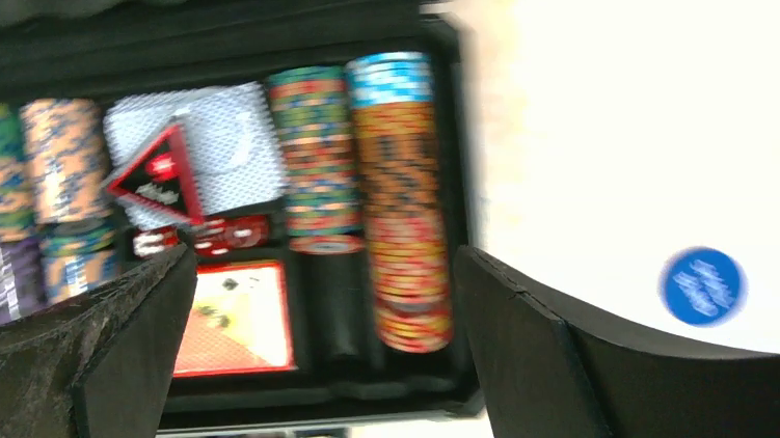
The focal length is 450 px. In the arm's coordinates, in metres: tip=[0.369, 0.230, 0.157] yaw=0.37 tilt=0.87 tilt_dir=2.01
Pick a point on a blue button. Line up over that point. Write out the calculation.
Blue button: pixel (704, 281)
Where the gripper would land: (345, 230)
Offset right in the picture ≈ 0.221 m
Offset up in the picture ≈ -0.034 m
Picture right, in the arm's axes = (cos(yaw), sin(yaw)) = (cos(0.37), sin(0.37)) = (0.932, 0.362)
Picture up, in the arm's axes = (-sin(yaw), cos(yaw)) = (-0.362, 0.932)
Move = offset right * picture right + offset up * picture up = 0.221 * (0.932, 0.362) + (-0.034) * (-0.362, 0.932) = (0.218, 0.048) m
Target = tip + move = (0.369, 0.230) + (0.218, 0.048) = (0.587, 0.278) m
Distance to move = sqrt(0.218^2 + 0.048^2) = 0.223 m
Lined up before the move (within 0.02 m)? 0.223 >= 0.02, so no
